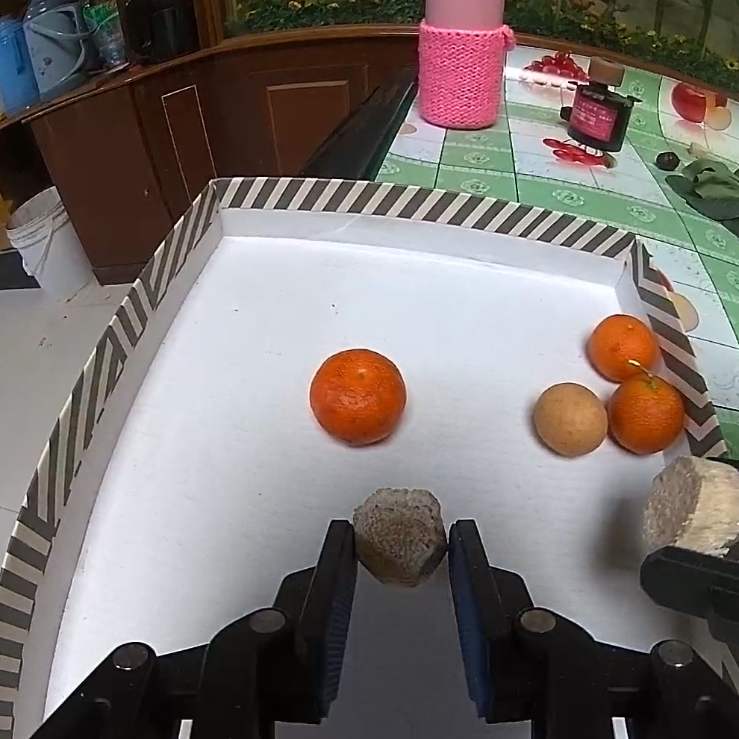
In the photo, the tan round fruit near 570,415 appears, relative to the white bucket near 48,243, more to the right.
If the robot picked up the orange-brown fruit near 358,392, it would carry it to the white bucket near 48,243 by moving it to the left in the frame.
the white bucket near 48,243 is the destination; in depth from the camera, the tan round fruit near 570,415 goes farther
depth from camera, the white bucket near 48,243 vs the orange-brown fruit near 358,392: farther
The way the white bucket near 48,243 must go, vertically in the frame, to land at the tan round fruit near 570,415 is down.
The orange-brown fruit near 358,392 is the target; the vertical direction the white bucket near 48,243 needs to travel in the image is down.
